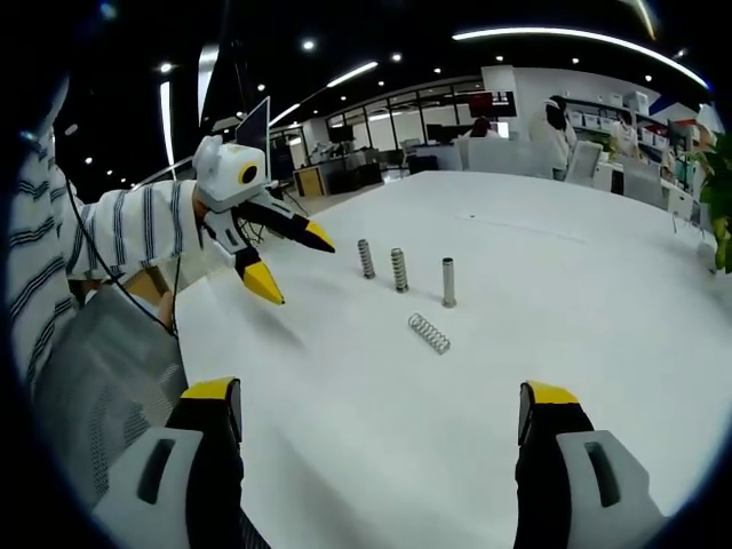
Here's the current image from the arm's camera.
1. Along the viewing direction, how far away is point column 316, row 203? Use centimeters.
about 447.1 centimeters
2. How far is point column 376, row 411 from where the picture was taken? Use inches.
about 6.9 inches
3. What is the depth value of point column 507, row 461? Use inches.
about 4.5 inches
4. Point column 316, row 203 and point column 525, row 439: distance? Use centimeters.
about 482.9 centimeters
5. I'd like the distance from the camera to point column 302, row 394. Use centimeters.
about 20.1 centimeters
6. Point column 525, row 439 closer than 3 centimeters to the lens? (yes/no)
no
